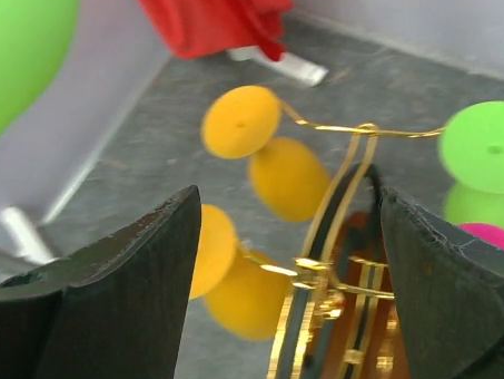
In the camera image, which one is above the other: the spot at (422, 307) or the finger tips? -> the finger tips
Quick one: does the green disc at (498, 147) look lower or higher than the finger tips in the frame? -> higher
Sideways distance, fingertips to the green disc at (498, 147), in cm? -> right: 15 cm
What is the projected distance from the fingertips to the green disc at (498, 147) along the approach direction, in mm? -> 116 mm
